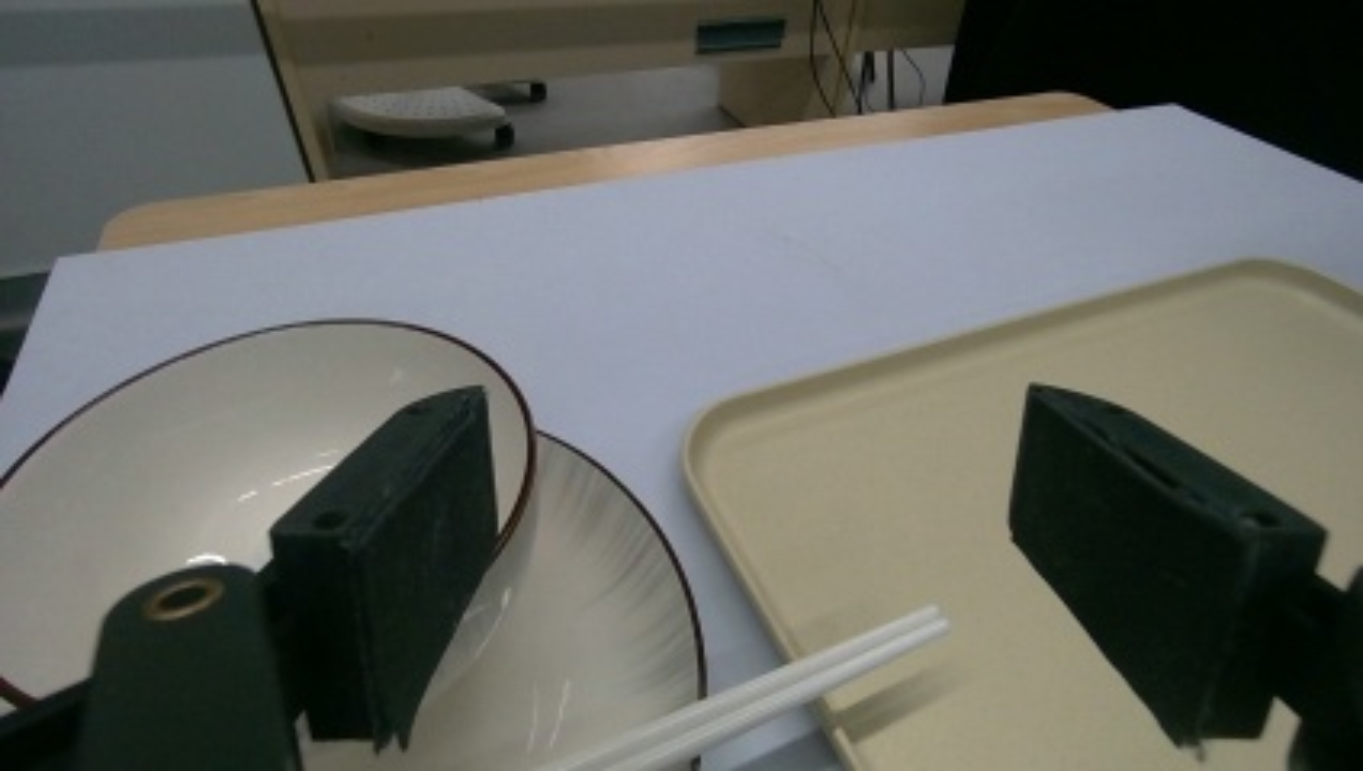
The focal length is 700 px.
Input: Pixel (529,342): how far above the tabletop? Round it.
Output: Approximately 0 inches
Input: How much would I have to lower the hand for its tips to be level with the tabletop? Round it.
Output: Approximately 5 inches
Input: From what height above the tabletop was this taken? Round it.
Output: Approximately 8 inches
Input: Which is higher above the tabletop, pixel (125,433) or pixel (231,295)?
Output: Pixel (125,433)
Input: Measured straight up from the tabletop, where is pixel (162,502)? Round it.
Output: Approximately 2 inches
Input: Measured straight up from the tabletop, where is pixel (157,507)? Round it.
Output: Approximately 2 inches
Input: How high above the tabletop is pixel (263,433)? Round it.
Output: Approximately 2 inches
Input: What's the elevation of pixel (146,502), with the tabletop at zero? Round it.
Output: Approximately 2 inches
